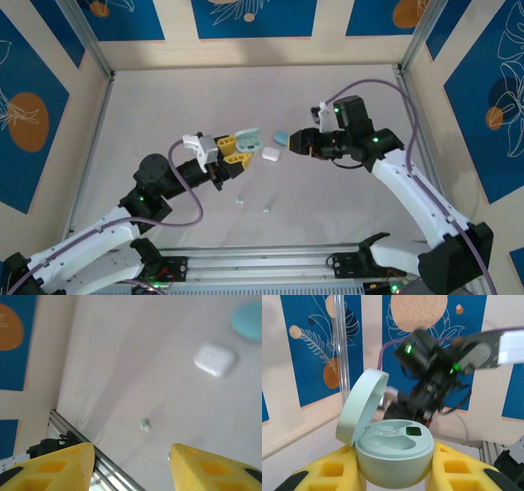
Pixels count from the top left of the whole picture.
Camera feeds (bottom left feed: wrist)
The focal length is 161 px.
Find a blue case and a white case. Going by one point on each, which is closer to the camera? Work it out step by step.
Blue case: pixel (247, 320), depth ≈ 22.6 cm
White case: pixel (215, 359), depth ≈ 25.6 cm
Comparison: 22.6 < 25.6
Closer to the camera: blue case
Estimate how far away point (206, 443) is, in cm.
27.5
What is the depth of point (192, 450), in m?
0.080
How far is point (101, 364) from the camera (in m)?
0.506
